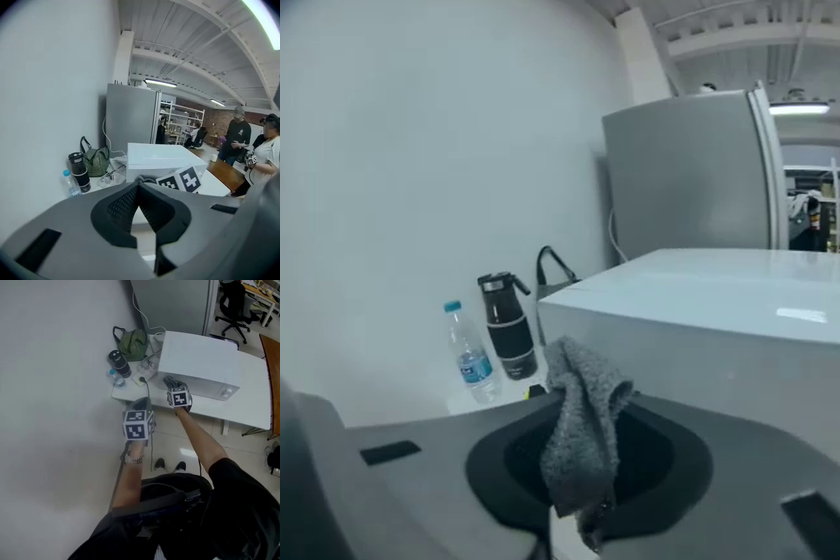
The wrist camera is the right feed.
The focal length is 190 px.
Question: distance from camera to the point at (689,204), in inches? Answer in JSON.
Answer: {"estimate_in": 19.6}

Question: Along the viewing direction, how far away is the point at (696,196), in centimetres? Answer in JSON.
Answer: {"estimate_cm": 47.5}

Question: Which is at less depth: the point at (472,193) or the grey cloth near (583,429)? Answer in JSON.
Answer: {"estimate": "grey cloth near (583,429)"}

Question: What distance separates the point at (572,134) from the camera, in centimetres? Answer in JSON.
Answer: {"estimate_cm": 65.3}

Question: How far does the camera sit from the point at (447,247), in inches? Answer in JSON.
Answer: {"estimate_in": 16.2}

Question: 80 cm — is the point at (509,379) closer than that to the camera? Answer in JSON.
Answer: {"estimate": true}

